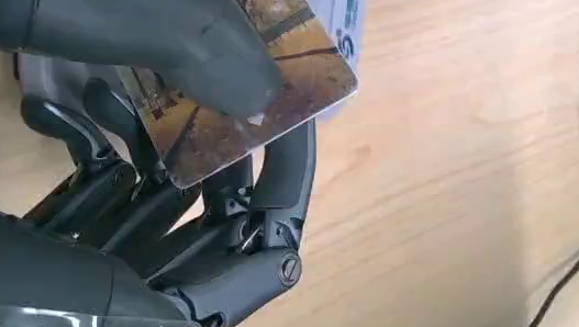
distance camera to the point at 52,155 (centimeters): 17.2
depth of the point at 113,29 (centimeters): 7.6
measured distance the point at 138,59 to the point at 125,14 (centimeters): 0.8
